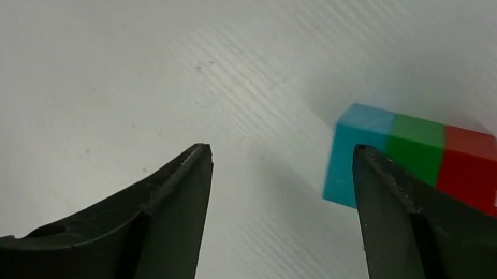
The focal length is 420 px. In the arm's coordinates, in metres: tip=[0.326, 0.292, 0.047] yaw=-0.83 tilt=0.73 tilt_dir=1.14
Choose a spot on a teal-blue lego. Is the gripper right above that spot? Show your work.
Teal-blue lego: at (364, 125)
Going straight down, the gripper lands at: (313, 123)
Gap right in the image ~ 0.027 m
Gap up in the image ~ 0.008 m
Image right, in the arm's axes = (cos(yaw), sin(yaw)) = (cos(-0.83), sin(-0.83)) = (0.675, -0.738)
Image up, in the arm's axes = (-sin(yaw), cos(yaw)) = (0.738, 0.675)
Move = gap right * image right + gap up * image up = 0.027 * (0.675, -0.738) + 0.008 * (0.738, 0.675) = (0.024, -0.015) m
Target = tip + move = (0.326, 0.292) + (0.024, -0.015) = (0.350, 0.277) m
Distance to move = sqrt(0.024**2 + (-0.015)**2) = 0.028 m
Lined up (within 0.02 m)? 0.028 >= 0.02, so no
